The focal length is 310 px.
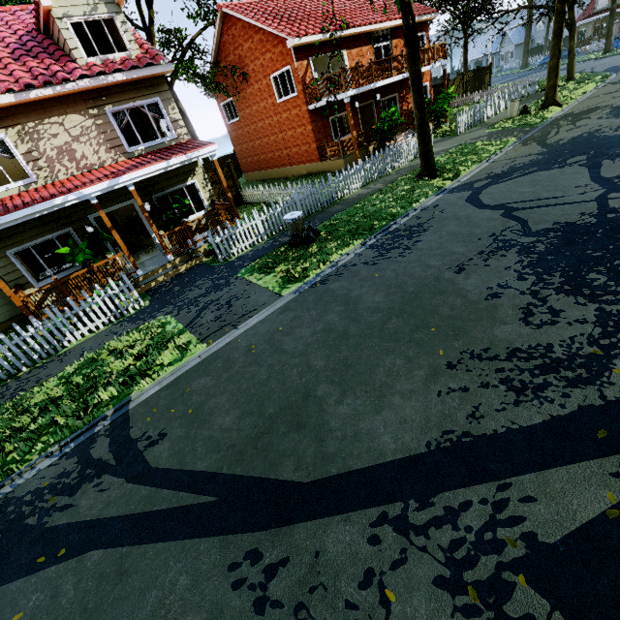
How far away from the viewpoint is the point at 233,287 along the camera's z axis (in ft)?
30.0

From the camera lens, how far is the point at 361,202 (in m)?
12.6

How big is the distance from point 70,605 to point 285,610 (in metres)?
2.49

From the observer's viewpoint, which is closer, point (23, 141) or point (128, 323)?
point (128, 323)

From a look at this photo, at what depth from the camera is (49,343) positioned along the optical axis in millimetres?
9336

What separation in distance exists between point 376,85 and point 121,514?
66.9 ft

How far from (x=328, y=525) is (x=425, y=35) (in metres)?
30.2

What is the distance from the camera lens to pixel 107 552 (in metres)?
3.75

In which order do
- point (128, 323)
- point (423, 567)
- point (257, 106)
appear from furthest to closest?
point (257, 106)
point (128, 323)
point (423, 567)

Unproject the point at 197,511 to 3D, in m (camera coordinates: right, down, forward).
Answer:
(-1.41, 2.51, 3.87)

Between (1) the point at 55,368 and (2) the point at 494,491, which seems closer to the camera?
(2) the point at 494,491

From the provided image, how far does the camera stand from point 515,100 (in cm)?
1773

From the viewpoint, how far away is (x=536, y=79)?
2336 cm

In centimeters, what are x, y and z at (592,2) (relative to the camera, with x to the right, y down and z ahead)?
(4074, -4437, 4472)

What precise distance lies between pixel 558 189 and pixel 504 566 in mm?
9740

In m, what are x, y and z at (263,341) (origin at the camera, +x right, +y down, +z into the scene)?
(-0.99, 0.67, 6.56)

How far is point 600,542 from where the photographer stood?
8.69ft

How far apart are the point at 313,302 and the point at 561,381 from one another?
186 inches

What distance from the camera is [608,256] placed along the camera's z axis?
571 cm

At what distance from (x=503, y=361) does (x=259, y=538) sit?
3.90 m

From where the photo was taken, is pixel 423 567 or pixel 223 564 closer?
pixel 423 567

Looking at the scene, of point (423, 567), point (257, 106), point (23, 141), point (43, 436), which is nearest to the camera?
point (423, 567)

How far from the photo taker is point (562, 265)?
19.2 ft
